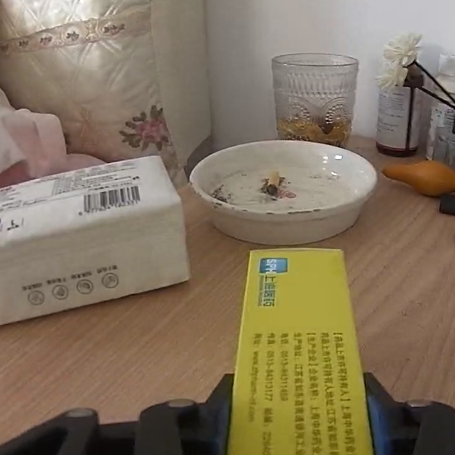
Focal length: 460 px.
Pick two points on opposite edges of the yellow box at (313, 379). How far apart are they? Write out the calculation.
Physical size ≈ 3.3 cm
Endpoints: (234, 379), (362, 379)
Apparent size = 362 - 234 = 128 px
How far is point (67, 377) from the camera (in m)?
0.20
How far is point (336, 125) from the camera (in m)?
0.38
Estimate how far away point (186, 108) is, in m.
0.50
